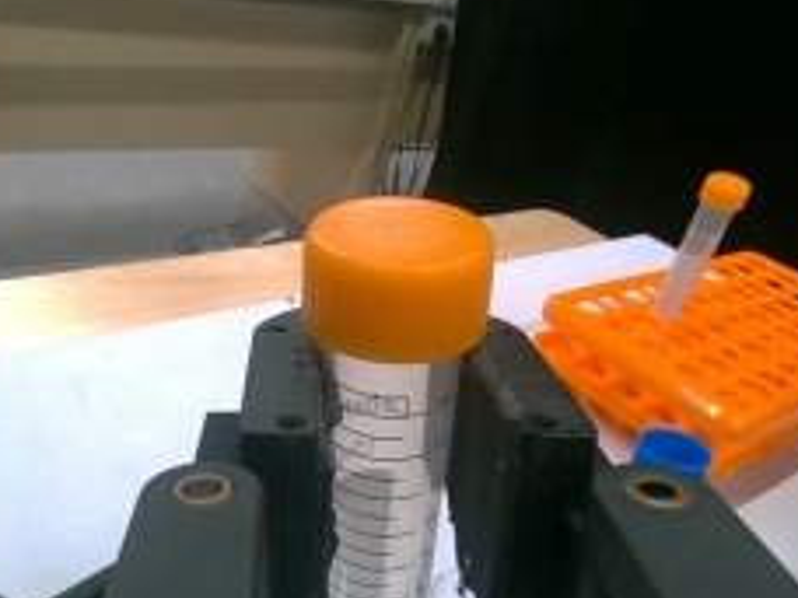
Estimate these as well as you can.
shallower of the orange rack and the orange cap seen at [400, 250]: The orange cap
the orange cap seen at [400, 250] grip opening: 2 cm
